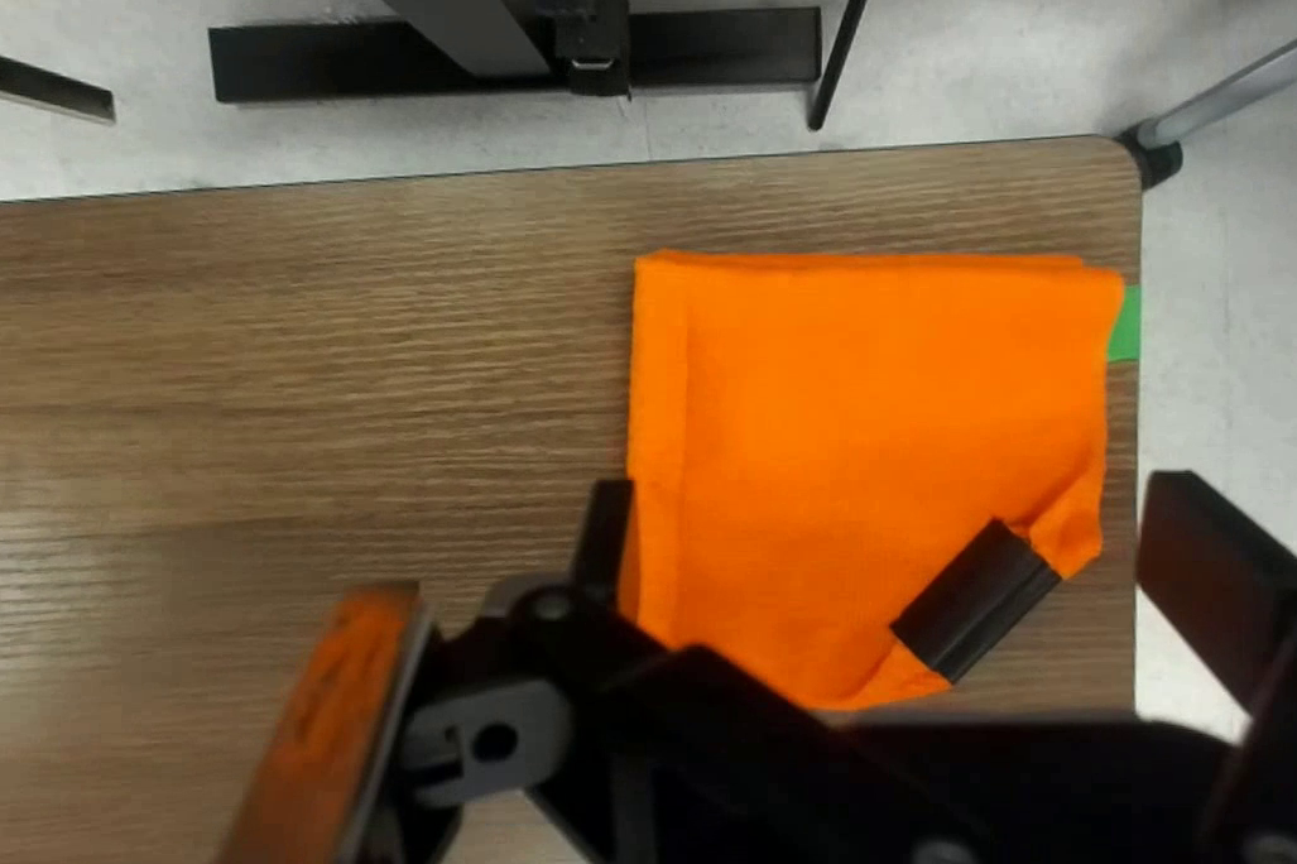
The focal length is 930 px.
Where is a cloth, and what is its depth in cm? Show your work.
Location: (870, 388)
Endpoints: (628, 466), (1100, 490)
Size in pixels = sqrt((1100 - 628)^2 + (490 - 466)^2) = 473 px
Physical size: about 15.7 cm
Distance from the camera = focal length * physical size / size in pixels = 930 * 15.7 / 473 = 30.9 cm
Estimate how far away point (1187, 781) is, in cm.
8.7
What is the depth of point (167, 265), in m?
0.294
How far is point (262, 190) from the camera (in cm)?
29.2
